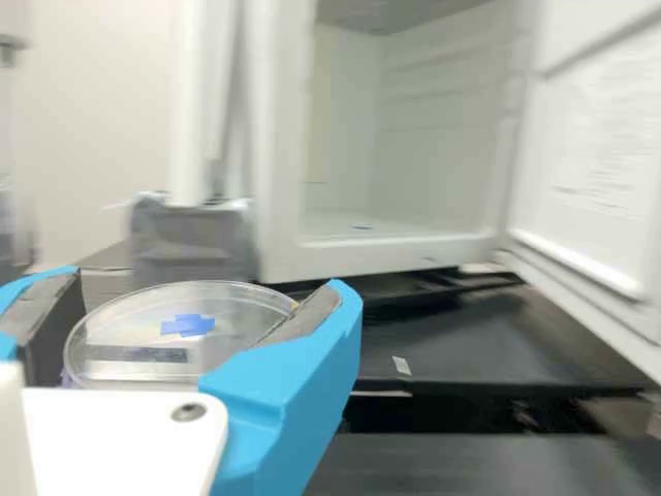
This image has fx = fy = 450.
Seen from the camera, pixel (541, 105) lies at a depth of 47.1 cm.
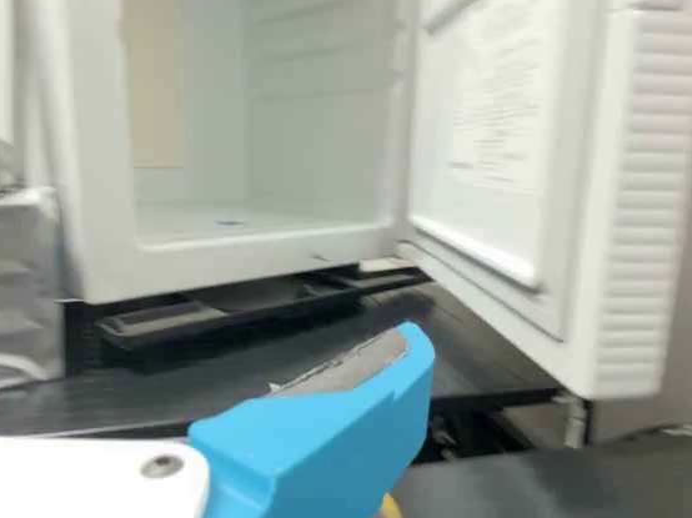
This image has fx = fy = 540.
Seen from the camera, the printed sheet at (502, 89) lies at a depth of 33.8 cm.
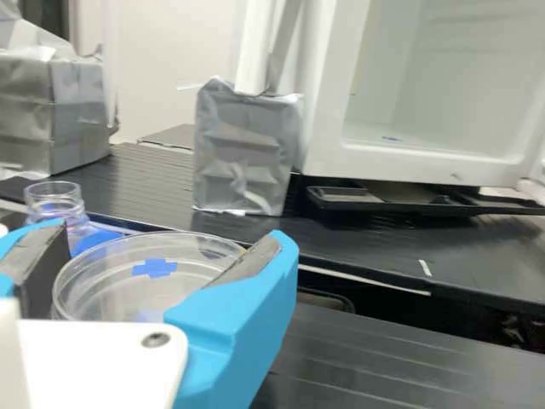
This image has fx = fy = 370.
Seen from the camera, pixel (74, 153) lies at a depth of 41.2 cm.
